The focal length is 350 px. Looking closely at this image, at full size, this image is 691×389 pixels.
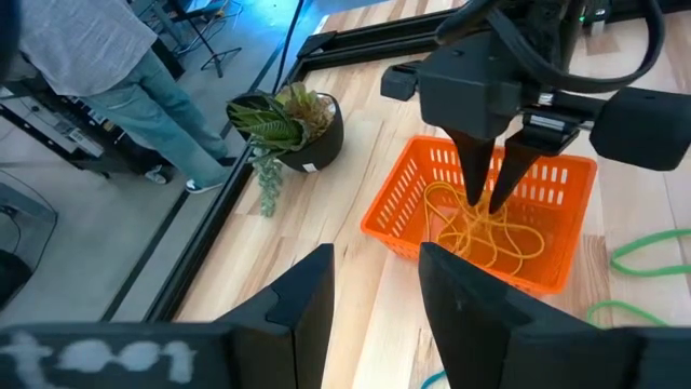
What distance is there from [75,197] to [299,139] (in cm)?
285.8

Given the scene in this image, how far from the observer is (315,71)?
600 millimetres

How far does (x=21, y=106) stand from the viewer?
2146 mm

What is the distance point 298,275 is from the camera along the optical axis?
0.082 m

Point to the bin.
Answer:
(557, 225)

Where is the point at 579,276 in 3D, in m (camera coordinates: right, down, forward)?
(0.177, 0.060, 0.265)

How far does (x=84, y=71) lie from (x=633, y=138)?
1537 mm

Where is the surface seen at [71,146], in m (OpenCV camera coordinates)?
(-1.889, -0.353, 2.366)

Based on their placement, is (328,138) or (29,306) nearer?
(328,138)

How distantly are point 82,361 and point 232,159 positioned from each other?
6.956ft

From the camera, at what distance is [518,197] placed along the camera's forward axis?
1.026ft

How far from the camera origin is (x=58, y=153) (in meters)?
2.368

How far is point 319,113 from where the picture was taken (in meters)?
0.399

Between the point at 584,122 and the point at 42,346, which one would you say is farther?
the point at 584,122

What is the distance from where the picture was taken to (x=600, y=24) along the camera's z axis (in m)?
0.401

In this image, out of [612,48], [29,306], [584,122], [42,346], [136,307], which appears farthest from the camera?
[29,306]

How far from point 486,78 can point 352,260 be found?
22.8 centimetres

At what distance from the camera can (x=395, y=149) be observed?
0.419 m
